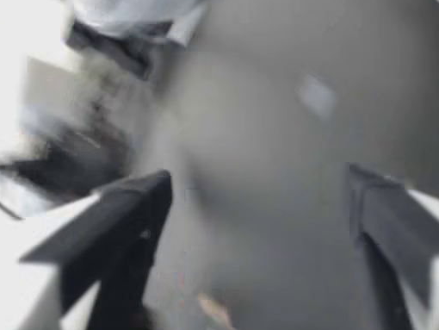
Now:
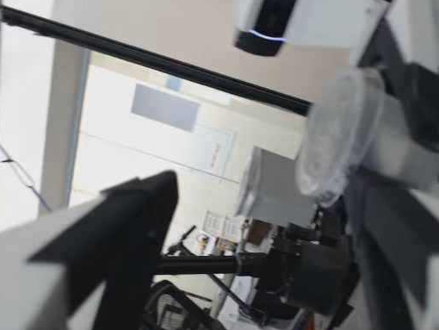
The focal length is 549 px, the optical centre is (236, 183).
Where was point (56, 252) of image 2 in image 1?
on the gripper
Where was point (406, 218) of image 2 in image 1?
on the gripper
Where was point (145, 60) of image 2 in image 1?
out of view
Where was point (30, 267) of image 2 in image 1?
on the gripper
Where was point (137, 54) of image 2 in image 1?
out of view
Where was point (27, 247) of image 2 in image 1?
on the gripper
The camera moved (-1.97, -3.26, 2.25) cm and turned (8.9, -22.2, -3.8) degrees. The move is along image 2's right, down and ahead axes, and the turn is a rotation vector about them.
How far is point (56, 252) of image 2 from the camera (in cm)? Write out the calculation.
In image 1: it moves with the camera, so can't triangulate
Depth by eye ≈ 7.2 cm
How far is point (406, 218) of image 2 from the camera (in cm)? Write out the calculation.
In image 1: it moves with the camera, so can't triangulate
Depth by eye ≈ 8.2 cm
